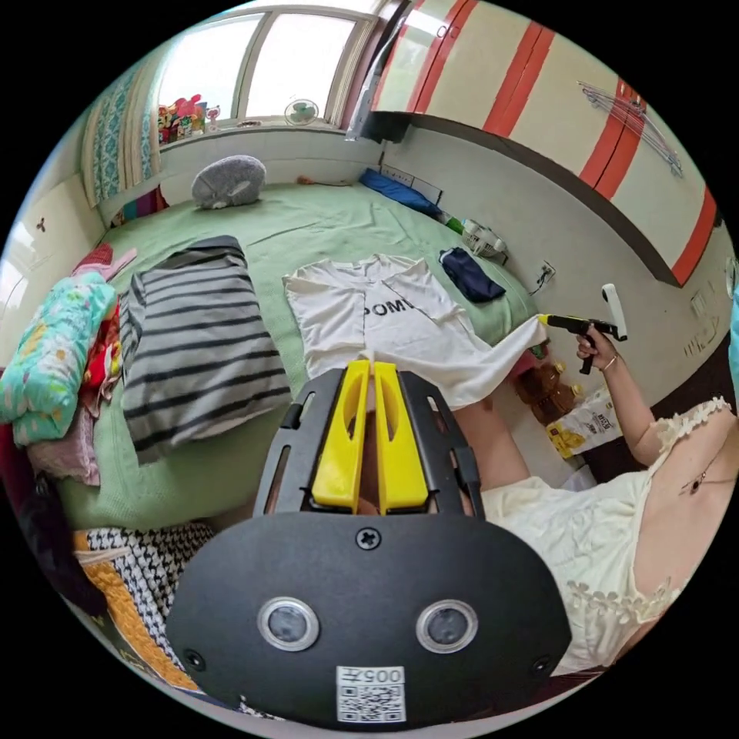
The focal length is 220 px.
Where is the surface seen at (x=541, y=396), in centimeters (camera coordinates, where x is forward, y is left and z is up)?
(121.2, -116.2, -14.9)

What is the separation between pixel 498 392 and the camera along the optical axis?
4.264ft

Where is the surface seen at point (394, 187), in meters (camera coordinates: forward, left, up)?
(1.353, -0.183, 1.512)

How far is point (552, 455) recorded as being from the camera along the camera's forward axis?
1139 mm

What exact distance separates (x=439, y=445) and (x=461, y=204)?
72.47 inches

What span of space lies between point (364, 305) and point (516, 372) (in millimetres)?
1167

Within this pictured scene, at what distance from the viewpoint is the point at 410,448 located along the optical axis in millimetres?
78

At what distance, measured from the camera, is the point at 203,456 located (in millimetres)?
320

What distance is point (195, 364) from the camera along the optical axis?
0.874 ft

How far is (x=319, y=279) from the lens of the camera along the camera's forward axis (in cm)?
63.6

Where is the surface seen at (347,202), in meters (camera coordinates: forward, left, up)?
(1.124, 0.156, 1.101)

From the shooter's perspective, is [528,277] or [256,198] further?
[528,277]

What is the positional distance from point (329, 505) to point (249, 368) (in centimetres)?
34.6

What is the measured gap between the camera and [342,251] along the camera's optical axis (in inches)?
29.52

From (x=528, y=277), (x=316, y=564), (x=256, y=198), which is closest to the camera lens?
(x=316, y=564)

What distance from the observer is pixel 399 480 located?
6.8 cm

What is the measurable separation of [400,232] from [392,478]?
1180 millimetres

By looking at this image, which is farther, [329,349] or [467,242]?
[467,242]

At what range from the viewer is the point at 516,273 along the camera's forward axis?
3.795ft

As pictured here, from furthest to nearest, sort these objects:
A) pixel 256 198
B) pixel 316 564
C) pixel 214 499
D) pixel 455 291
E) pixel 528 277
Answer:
pixel 528 277, pixel 256 198, pixel 455 291, pixel 214 499, pixel 316 564

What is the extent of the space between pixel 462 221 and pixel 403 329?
1.369 metres

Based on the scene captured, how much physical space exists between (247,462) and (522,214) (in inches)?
70.39
